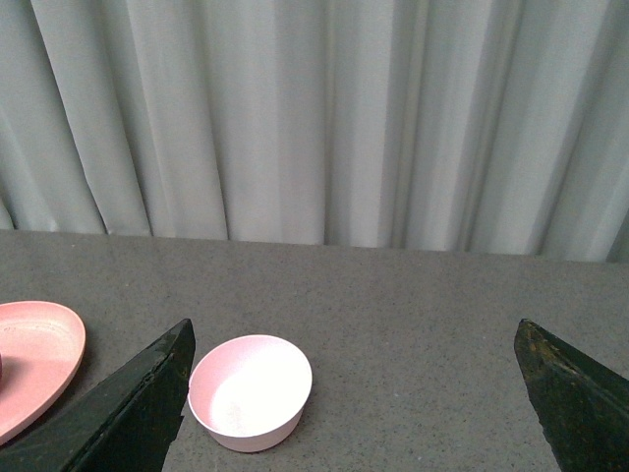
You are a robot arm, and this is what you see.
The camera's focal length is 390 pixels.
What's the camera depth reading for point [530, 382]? About 93 millimetres.
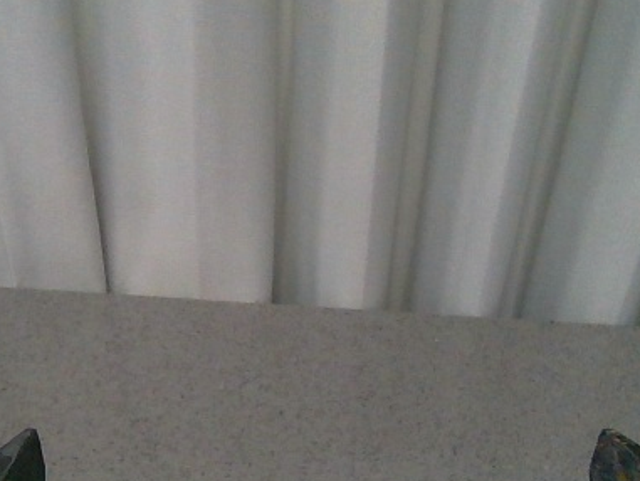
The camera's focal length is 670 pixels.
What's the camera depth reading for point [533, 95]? About 601 millimetres.
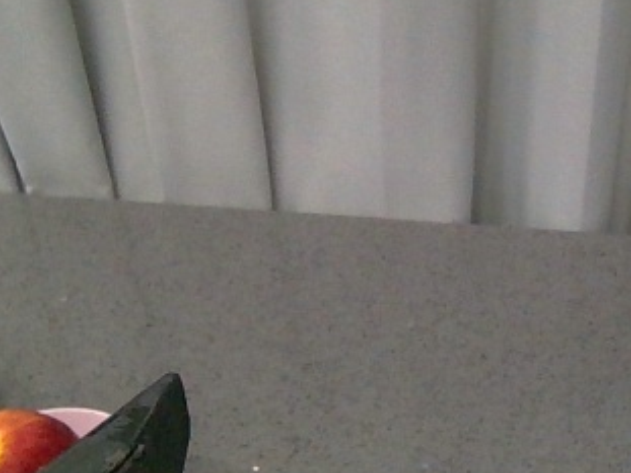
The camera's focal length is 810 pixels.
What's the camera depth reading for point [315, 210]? About 716 millimetres.
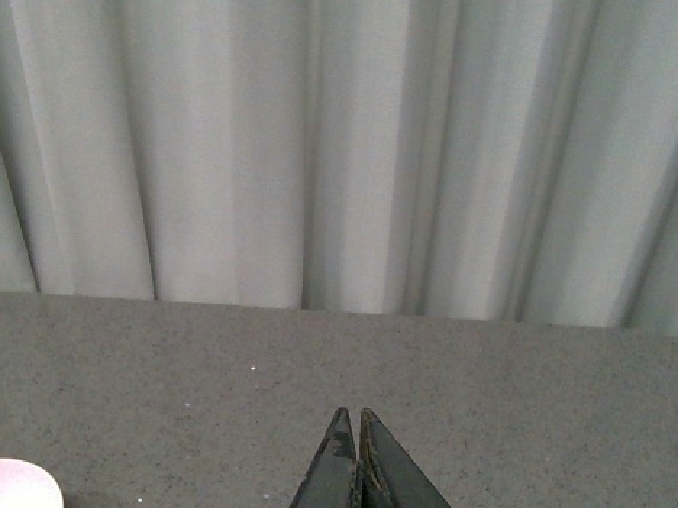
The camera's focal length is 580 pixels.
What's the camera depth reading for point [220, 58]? About 526 millimetres.
